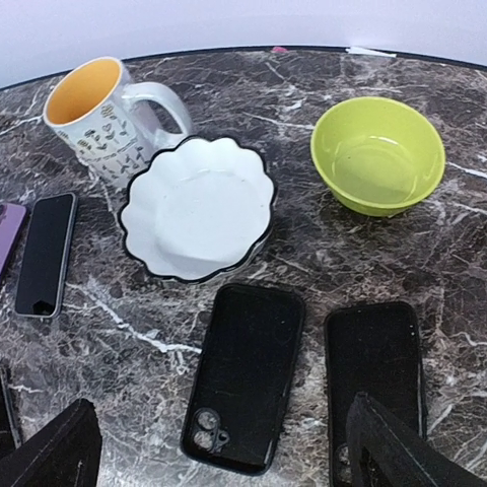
### Which way do you tap the patterned mug, right or left in this view, to close the gap between it and the bare black phone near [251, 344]?
right

### Ranking the objects by how close they appear to the image's bottom edge, closest first, does the patterned mug rank above the bare black phone?
no

### In a list sorted by increasing x-coordinate, would an object exactly at the image centre come before or after the green bowl near [377, 152]?
before

### If a printer prints this photo starting from its top edge, which of the patterned mug or the bare black phone gets printed first?
the patterned mug

### If this image were projected onto a thin translucent screen, which side of the patterned mug would the bare black phone seem to be on, left or right, to someone standing beside the projector?
right

